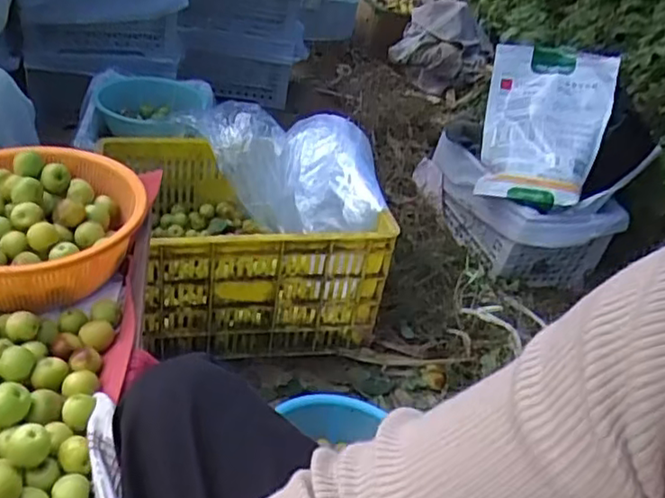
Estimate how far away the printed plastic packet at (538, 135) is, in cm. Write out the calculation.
Edges: (559, 48), (533, 204)
Real size ≈ 35.8 cm
Size in pixels = √((559 − 533)² + (204 − 48)²) = 158 px
Focal length ≈ 640 px
Depth = focal length × real size ÷ size in pixels = 640 × 35.8 ÷ 158 = 145.0 cm
